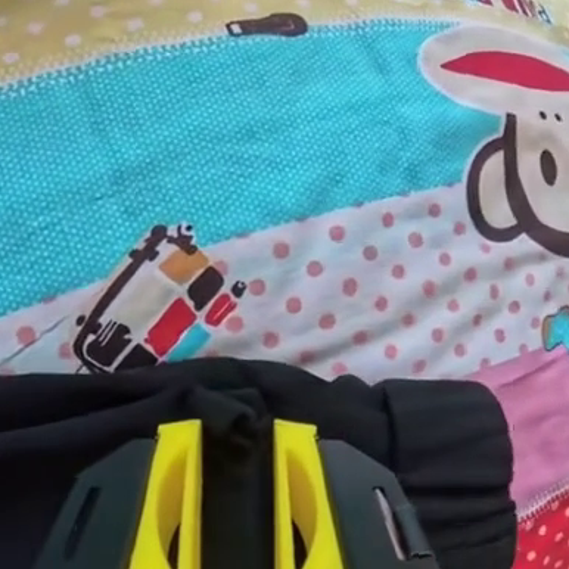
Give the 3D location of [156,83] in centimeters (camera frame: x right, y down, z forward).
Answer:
(-6.5, -11.6, 22.1)

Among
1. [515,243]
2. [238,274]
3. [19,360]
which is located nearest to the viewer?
[19,360]

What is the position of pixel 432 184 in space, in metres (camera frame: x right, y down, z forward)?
(0.094, -0.068, 0.267)

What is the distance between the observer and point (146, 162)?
0.704 ft

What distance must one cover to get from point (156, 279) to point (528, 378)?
26.6cm

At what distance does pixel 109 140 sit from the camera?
21.0cm

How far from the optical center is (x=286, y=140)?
242 mm

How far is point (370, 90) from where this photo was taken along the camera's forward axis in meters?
0.26

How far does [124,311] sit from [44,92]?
132mm

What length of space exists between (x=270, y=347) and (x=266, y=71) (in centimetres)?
16.3

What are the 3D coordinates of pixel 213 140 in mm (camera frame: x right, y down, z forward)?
(-36, -80, 227)

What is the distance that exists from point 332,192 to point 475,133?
4.88 inches

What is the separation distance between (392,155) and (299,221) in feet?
0.25

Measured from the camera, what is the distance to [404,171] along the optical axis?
0.858 feet

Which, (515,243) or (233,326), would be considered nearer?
(233,326)

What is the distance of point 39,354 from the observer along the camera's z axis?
0.18m

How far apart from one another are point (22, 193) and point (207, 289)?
0.11 metres

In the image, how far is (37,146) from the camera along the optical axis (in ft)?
0.64

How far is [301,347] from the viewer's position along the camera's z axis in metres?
0.23

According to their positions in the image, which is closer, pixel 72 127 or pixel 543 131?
pixel 72 127

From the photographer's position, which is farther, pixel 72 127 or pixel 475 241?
pixel 475 241

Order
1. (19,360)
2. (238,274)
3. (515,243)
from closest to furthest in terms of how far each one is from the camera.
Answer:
1. (19,360)
2. (238,274)
3. (515,243)

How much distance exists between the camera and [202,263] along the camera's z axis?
220 millimetres
